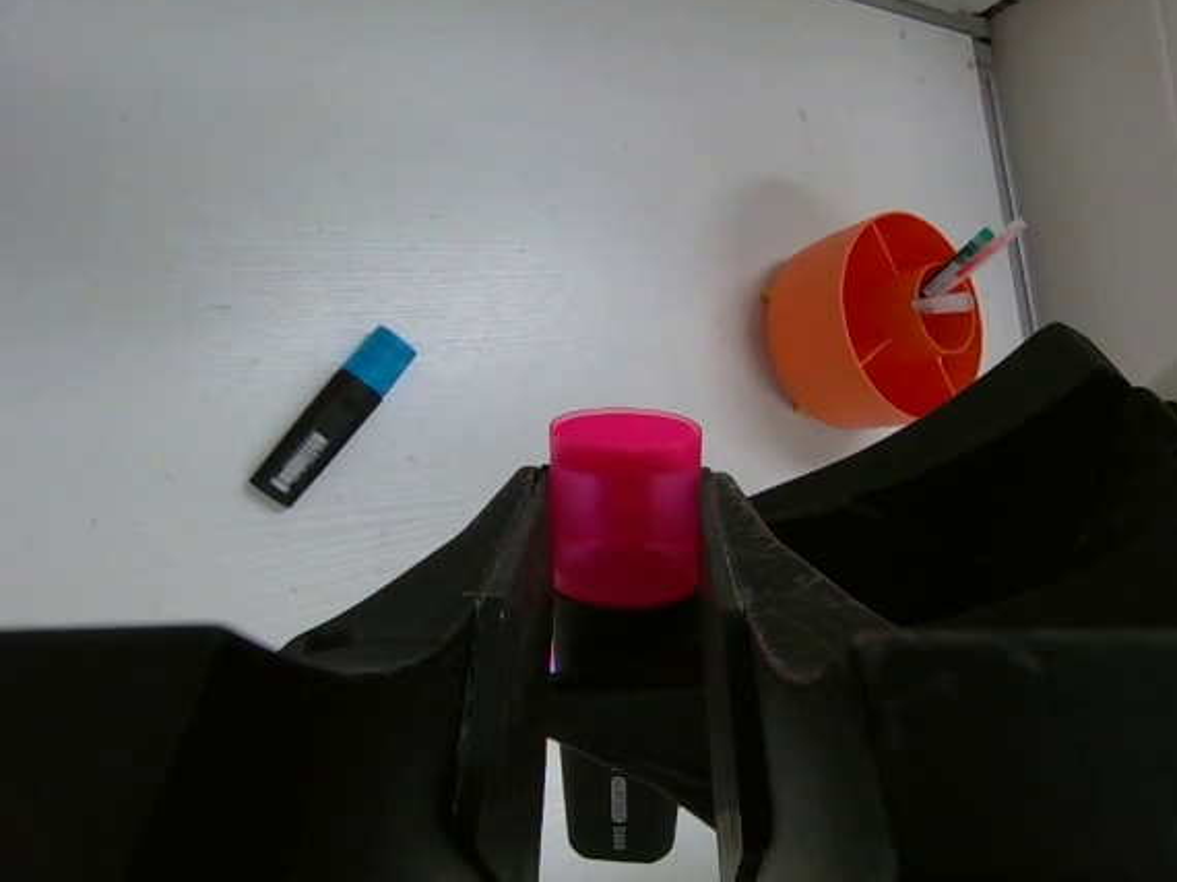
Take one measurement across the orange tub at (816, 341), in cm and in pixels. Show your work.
Real size ~ 14.8 cm
Edges: (774, 376), (968, 279)
Size in pixels = sqrt((968 - 774)**2 + (376 - 279)**2) = 217 px
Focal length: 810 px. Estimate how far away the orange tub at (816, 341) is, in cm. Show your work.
Depth = focal length * real size / size in pixels = 810 * 14.8 / 217 = 55.2 cm
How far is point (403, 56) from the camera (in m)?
0.475
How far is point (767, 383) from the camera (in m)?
0.600
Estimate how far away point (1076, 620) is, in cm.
12.3
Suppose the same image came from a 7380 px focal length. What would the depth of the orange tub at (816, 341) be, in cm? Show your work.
Depth = focal length * real size / size in pixels = 7380 * 14.8 / 217 = 503.3 cm
